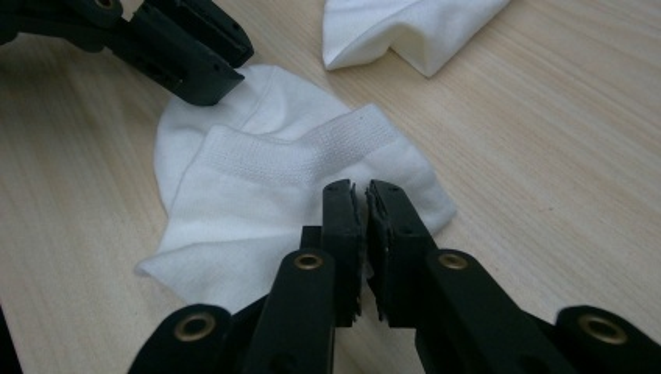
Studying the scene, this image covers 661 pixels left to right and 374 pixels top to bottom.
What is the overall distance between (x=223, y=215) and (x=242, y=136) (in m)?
0.025

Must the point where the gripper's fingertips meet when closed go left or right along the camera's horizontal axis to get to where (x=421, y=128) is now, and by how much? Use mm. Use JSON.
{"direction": "right", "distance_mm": 28}

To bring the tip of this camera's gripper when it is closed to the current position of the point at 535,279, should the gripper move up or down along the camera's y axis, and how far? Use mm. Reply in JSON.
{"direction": "down", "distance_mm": 23}

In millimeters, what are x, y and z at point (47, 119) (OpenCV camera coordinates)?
(-123, -29, 146)

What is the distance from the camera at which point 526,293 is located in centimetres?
10.6

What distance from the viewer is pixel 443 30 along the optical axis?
134 mm

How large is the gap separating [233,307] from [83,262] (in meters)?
0.067

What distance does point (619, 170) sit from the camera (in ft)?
0.407

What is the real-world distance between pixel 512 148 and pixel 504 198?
2.2 cm

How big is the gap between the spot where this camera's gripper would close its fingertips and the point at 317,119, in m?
0.036

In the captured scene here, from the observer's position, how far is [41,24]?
9.7 centimetres

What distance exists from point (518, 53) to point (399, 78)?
5.6cm

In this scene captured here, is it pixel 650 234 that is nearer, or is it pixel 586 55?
pixel 650 234

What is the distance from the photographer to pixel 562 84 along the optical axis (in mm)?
143

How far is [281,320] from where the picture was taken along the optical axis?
0.053m

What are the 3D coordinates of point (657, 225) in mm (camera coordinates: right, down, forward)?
(111, 13, 114)

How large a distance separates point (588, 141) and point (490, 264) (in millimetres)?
67

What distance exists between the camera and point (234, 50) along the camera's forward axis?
0.138 metres

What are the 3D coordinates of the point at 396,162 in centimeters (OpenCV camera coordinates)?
(1.9, -0.7, 9.7)

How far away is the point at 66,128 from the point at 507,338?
17.4 centimetres

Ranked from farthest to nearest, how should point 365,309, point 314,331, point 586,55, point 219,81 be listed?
1. point 586,55
2. point 219,81
3. point 365,309
4. point 314,331

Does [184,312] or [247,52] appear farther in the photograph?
[247,52]

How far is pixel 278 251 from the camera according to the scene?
3.71 inches

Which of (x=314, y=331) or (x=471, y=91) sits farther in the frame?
(x=471, y=91)

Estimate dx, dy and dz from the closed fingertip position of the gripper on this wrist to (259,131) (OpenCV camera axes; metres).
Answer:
(-0.035, -0.027, 0.015)

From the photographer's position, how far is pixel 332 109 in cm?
13.7

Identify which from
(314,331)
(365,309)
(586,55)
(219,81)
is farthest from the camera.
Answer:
(586,55)
